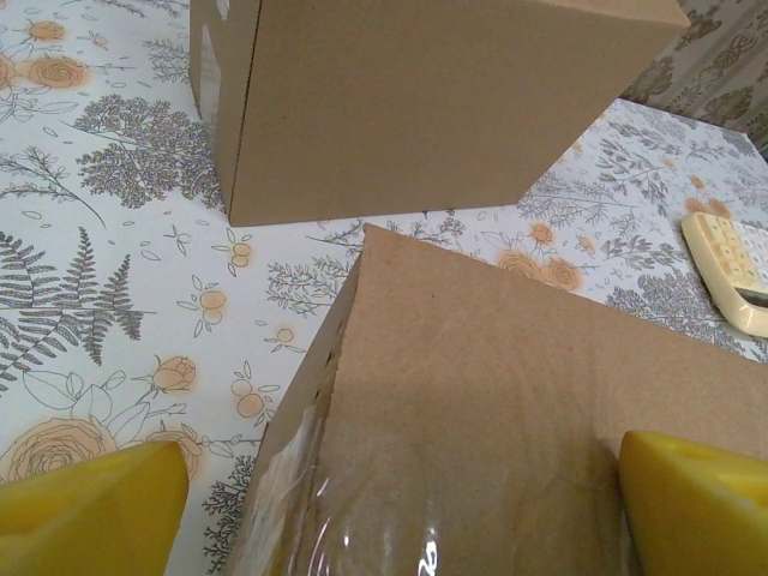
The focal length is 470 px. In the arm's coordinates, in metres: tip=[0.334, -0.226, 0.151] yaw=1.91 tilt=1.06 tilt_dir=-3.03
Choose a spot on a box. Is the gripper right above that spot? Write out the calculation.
Box: at (345, 108)
Going straight down, the gripper lands at: (397, 459)
Offset right in the image ≈ -0.004 m
Offset up in the image ≈ 0.169 m
Image right, in the arm's axes = (cos(yaw), sin(yaw)) = (cos(1.91), sin(1.91)) = (-0.333, 0.943)
Image up, in the arm's axes = (-sin(yaw), cos(yaw)) = (-0.943, -0.333)
Move = offset right * image right + offset up * image up = -0.004 * (-0.333, 0.943) + 0.169 * (-0.943, -0.333) = (-0.158, -0.060) m
Goal = tip + move = (0.334, -0.226) + (-0.158, -0.060) = (0.176, -0.286) m
Distance to move = sqrt((-0.158)^2 + (-0.060)^2) = 0.169 m
Lined up (within 0.02 m)? 0.169 >= 0.02, so no
